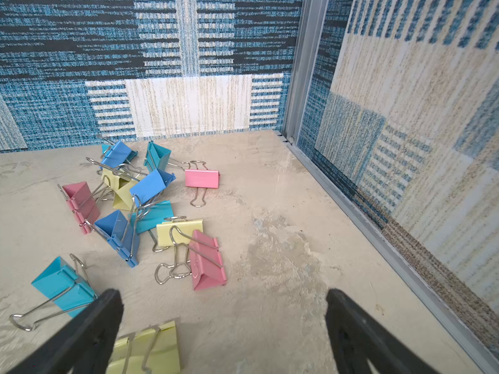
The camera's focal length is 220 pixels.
### If this photo were flipped horizontally, left to right, would the blue clip at (113,227) be on the left or right side of the pink clip at (208,273)?
right

### If the blue clip at (113,227) slides right in the image, does the sideways gap between it and the pink clip at (208,273) get smaller?
yes

